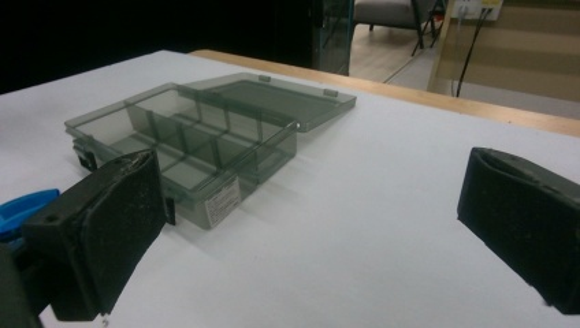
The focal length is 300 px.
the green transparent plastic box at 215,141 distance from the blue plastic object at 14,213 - 0.164 metres
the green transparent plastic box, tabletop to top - 0.041 metres
